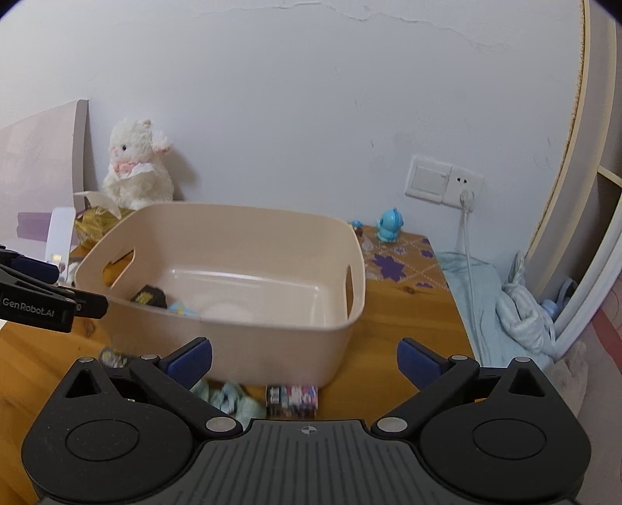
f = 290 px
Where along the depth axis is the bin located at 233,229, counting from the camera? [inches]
15.6 inches
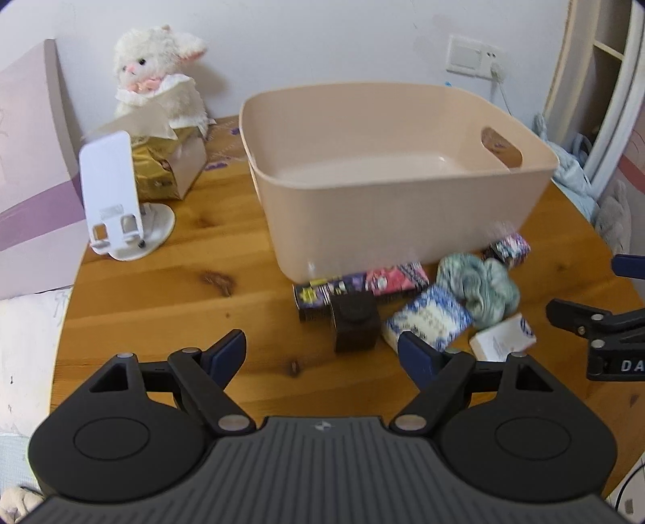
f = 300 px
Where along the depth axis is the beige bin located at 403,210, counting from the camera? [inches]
7.9 inches
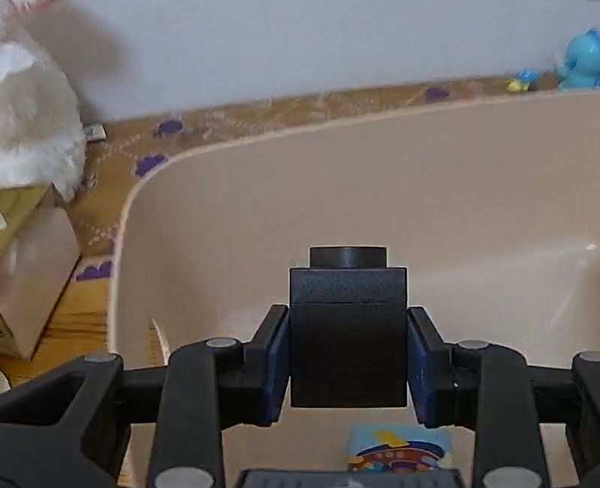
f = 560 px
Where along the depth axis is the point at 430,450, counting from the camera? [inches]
9.4 inches
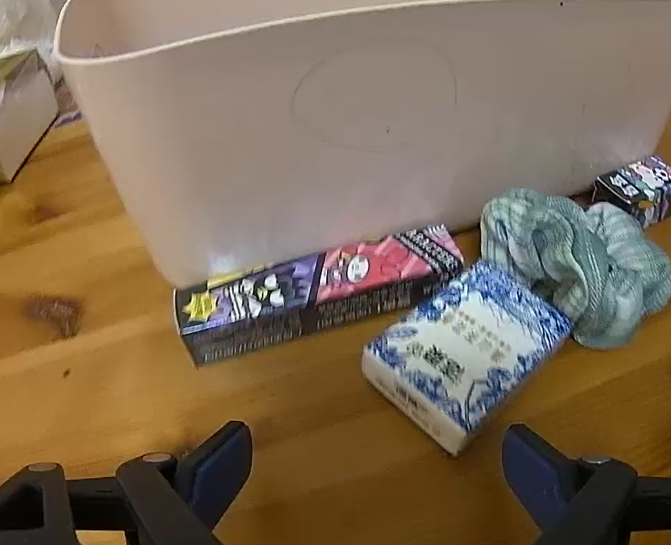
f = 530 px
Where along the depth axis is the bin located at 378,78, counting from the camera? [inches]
6.2 inches
